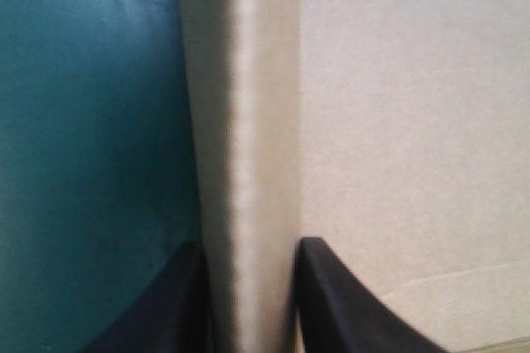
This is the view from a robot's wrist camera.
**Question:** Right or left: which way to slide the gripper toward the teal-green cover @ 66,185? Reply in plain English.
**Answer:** Looks like left.

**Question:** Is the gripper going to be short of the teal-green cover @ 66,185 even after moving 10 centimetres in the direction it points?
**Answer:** No.

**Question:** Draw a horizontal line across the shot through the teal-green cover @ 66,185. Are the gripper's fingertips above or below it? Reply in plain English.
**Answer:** In the shot, the gripper's fingertips are below the teal-green cover @ 66,185.

